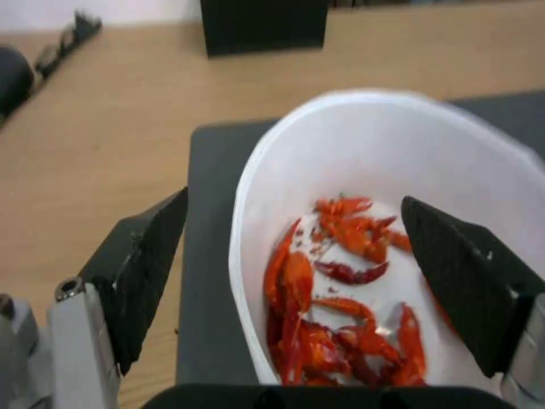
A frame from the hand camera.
Question: I need the actual distance from the spot at [219, 116] to the spot at [315, 220], not the on-screen one. I need it in cm. Leave out the unit.
Answer: 19.4

Question: I need the actual distance from the spot at [310, 376] to the spot at [247, 185], not the on-screen one. I need it in cm. Leave out the unit.
Answer: 11.1

Question: I need the actual distance from the spot at [115, 134] to the spot at [26, 150], not the on-screen one. I need it in cm. Leave out the unit.
Answer: 11.0

Question: The spot at [315, 220] vs the spot at [310, 376]: is the first one farther from the camera? Reply YES or NO.
Answer: YES.

Question: From where this photo was taken, how far away is the spot at [26, 150]? I need it in cm. Leave out the unit.
Answer: 35.6

Question: Is the spot at [410, 207] at less than 9 cm from the camera? Reply YES or NO.
Answer: NO.

Question: Of the spot at [247, 185] and the spot at [115, 134], is the latter farther from the camera? Reply YES or NO.
Answer: YES.

